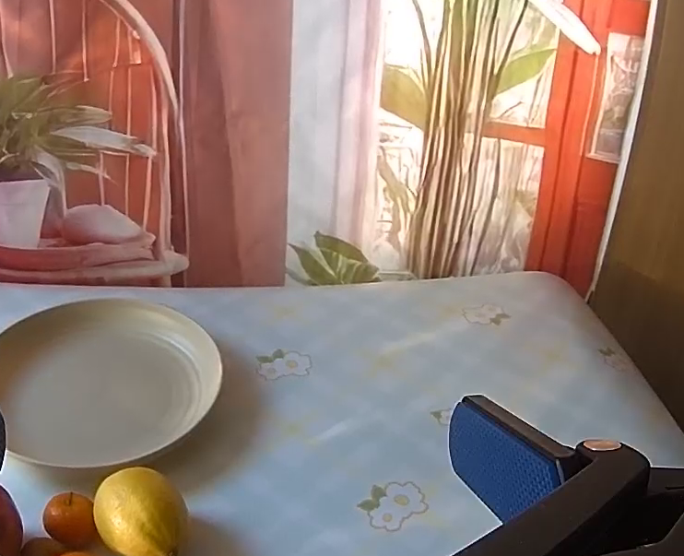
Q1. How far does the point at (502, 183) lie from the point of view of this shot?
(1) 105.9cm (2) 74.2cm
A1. (2) 74.2cm

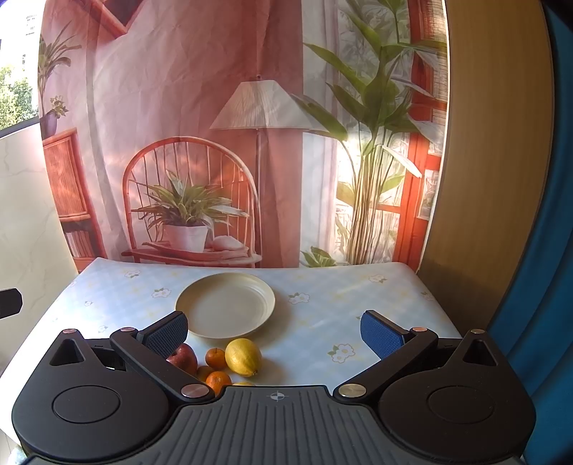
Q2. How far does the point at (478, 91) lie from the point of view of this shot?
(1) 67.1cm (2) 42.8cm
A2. (2) 42.8cm

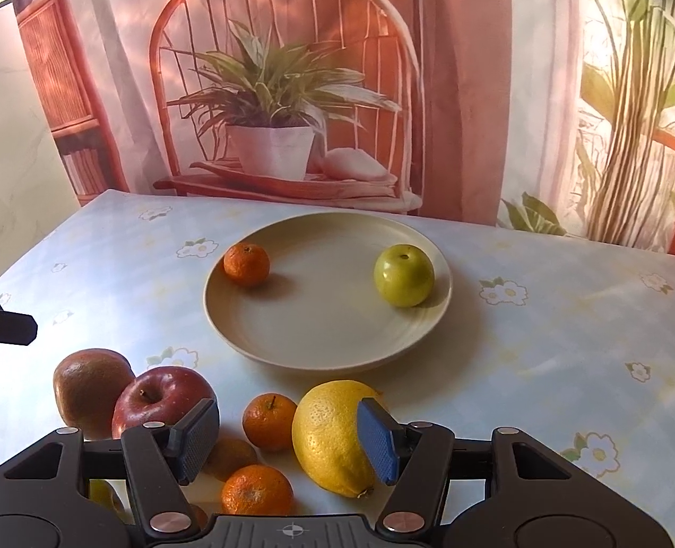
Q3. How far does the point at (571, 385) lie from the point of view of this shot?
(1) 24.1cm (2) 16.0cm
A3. (1) 24.1cm

